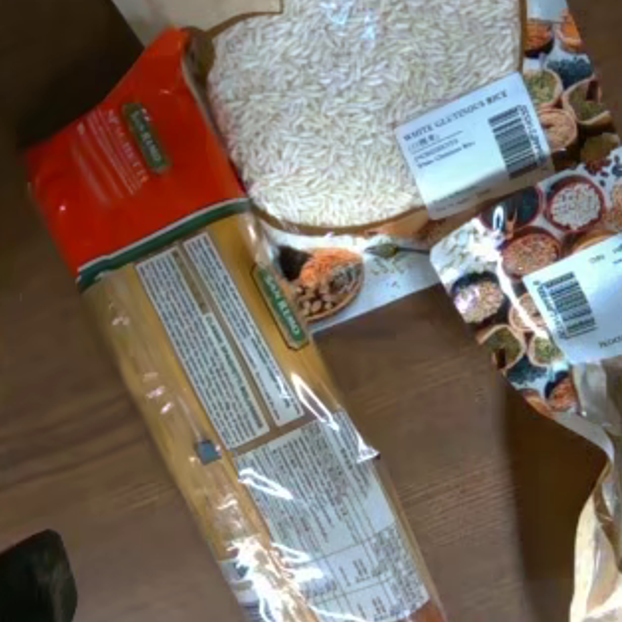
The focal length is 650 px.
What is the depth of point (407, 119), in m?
0.235
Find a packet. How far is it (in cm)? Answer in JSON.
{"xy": [169, 254], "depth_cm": 22.3}
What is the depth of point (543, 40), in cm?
23.2
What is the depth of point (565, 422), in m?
0.236
